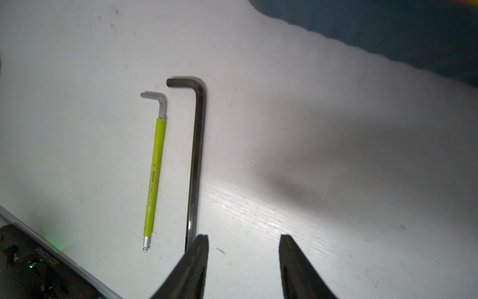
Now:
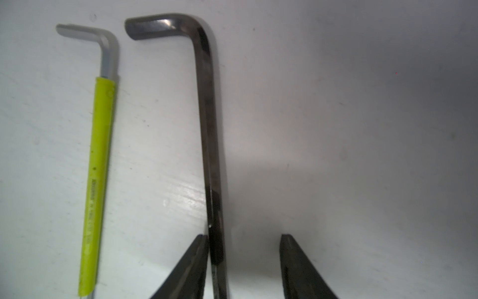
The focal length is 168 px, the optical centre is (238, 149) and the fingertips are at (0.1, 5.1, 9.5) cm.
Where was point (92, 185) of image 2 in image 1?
[152, 174]
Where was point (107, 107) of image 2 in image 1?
[161, 133]
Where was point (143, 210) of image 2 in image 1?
[176, 189]
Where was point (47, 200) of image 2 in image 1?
[131, 182]
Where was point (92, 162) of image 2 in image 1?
[153, 162]
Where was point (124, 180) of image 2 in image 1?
[168, 172]
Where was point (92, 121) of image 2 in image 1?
[154, 140]
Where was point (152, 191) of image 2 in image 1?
[181, 179]
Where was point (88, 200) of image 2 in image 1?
[150, 182]
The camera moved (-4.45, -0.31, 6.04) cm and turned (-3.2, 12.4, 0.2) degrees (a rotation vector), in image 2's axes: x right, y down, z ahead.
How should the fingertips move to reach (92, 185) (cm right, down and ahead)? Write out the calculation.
Same point in image 1: (152, 174)
Lens distortion: small
With the camera's turn undone = (152, 174) rotated by (3.2, -12.4, -0.2) degrees = (100, 168)
Disparity in y = 168 - 185 = -17 px
Pixels from centre = 168 - 149 = 19 px
Depth = (focal length · move down - pixels from centre · move ahead) / disparity = (168 · (-0.31) - 19 · 6.04) / (-17) = (-52.08 - 114.76) / (-17) = -166.84 / (-17) = 9.8 cm
Right of the camera = (x - centre x) · depth / focal length = (92 - 238) · 9.8 / 168 = -8.5 cm
Down from the camera = (y - centre y) · depth / focal length = (185 - 149) · 9.8 / 168 = 2.1 cm
From the fingertips = (right, down, depth) - fingertips = (-8.5, 2.1, 9.8) - (0.1, 5.1, 9.5) = (-8.6, -3.0, 0.3) cm
Would closing now pinch that exact spot? no
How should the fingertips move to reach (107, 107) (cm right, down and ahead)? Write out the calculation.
Same point in image 1: (161, 133)
Lens distortion: small
With the camera's turn undone = (161, 133) rotated by (3.2, -12.4, -0.2) degrees = (110, 121)
Disparity in y = 121 - 107 = 14 px
Pixels from centre = 121 - 149 = -28 px
Depth = (focal length · move down - pixels from centre · move ahead) / disparity = (168 · (-0.31) - (-28) · 6.04) / 14 = (-52.08 - (-169.12)) / 14 = 117.04 / 14 = 8.4 cm
Right of the camera ≈ -6.6 cm
Down from the camera ≈ -1.9 cm
From the fingertips = (right, down, depth) - fingertips = (-6.6, -1.9, 8.4) - (0.1, 5.1, 9.5) = (-6.7, -7.0, -1.1) cm
Would closing now pinch that exact spot? no
